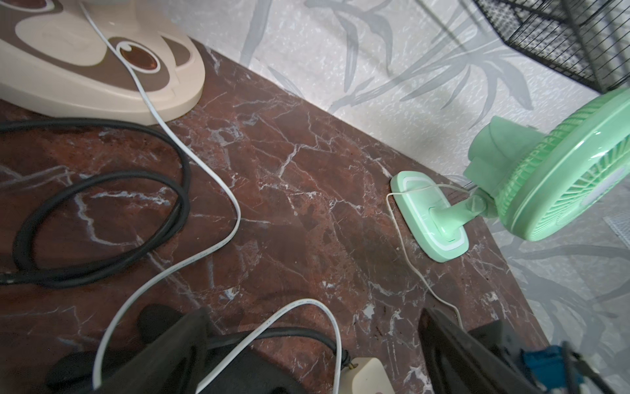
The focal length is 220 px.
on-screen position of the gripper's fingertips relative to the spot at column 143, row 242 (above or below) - below
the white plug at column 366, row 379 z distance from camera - 0.203 m
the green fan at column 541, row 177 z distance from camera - 0.270 m
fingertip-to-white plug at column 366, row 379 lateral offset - right 0.048 m
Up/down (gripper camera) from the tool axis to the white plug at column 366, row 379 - down
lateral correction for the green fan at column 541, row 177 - right
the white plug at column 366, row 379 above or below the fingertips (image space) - below
